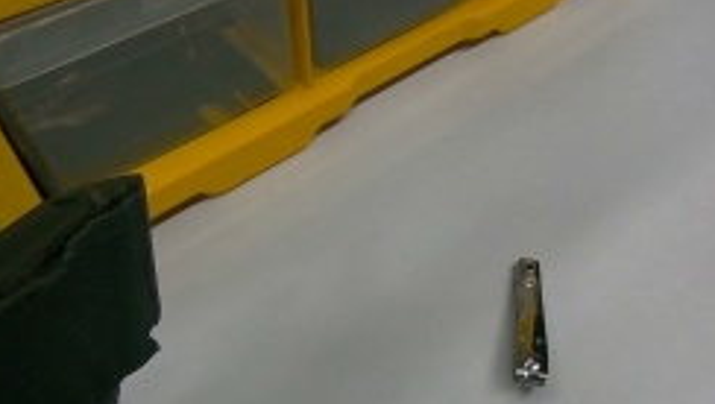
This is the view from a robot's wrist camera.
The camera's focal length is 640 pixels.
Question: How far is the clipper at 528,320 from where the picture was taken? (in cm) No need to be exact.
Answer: 24 cm

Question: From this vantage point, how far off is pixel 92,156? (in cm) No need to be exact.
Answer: 25 cm

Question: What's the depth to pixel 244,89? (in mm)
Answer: 276 mm

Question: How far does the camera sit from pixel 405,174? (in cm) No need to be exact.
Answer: 30 cm

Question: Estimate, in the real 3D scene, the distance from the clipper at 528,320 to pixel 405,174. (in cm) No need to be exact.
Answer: 9 cm

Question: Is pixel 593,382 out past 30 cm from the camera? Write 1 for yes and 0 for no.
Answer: 0

